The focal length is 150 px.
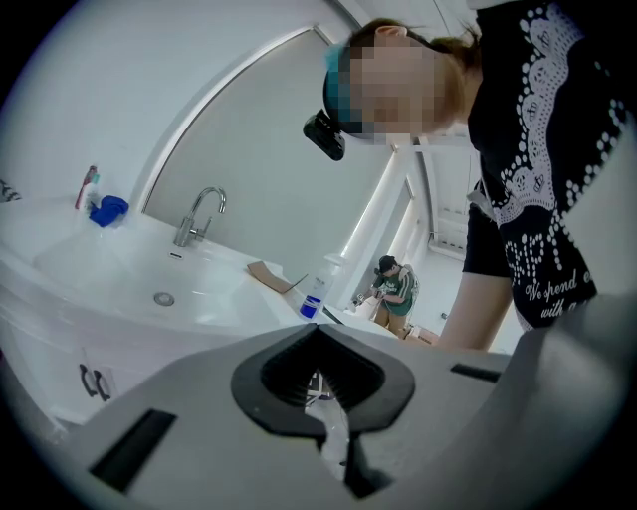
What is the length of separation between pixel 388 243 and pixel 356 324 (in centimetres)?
168.4

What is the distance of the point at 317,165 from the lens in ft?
3.344

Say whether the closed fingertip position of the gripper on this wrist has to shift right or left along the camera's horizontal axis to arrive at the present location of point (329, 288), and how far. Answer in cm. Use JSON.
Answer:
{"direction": "right", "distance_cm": 3.7}

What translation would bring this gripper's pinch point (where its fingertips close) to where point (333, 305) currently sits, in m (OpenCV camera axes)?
(0.175, 0.509, 1.397)

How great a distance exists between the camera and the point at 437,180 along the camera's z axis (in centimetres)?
204.5

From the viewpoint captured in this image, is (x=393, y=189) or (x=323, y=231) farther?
(x=393, y=189)

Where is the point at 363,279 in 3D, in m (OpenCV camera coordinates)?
(0.694, 0.412, 2.124)

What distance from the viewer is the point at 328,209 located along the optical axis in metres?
1.247

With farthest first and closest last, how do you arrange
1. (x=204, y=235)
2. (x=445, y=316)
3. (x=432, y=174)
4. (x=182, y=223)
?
(x=445, y=316) > (x=432, y=174) > (x=204, y=235) > (x=182, y=223)

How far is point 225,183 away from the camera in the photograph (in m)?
0.692

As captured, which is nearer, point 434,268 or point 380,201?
point 380,201

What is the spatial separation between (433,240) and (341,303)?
3.775 metres

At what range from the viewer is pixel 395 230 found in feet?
7.648

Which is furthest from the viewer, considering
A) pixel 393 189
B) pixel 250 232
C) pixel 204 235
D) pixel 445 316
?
pixel 445 316

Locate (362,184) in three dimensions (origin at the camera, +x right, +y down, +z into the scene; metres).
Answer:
(0.473, -0.679, 1.424)

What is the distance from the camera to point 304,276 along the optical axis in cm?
128.5

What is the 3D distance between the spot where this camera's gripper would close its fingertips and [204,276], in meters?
0.537

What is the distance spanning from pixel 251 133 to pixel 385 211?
4.742 ft

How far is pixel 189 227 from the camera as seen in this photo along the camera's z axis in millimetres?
457

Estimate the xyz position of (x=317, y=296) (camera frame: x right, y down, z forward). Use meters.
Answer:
(0.002, 0.149, 0.483)

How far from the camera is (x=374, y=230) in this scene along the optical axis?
1.513 meters

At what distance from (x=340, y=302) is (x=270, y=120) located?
1.638 meters

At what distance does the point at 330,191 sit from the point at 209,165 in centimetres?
88.3

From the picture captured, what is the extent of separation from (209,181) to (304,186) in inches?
23.79

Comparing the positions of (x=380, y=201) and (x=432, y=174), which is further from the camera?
(x=432, y=174)

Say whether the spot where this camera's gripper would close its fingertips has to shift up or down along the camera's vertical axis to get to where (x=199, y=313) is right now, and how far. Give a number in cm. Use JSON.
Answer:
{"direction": "down", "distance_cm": 13.7}

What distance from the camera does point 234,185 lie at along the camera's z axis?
2.386 feet
